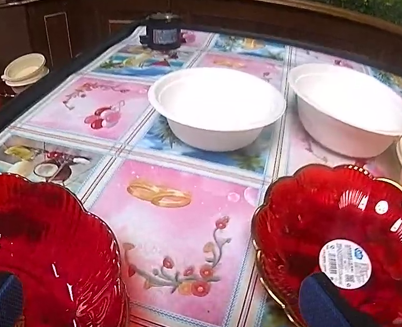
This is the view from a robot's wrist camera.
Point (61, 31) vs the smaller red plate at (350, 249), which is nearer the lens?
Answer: The smaller red plate at (350, 249)
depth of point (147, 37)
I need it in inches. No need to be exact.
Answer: ~21 inches
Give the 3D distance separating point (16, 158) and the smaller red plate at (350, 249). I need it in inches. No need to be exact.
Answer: ~12 inches
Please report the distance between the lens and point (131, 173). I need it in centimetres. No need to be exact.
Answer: ~29 centimetres
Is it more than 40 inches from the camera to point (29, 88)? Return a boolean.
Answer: False
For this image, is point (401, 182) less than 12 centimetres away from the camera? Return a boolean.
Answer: False
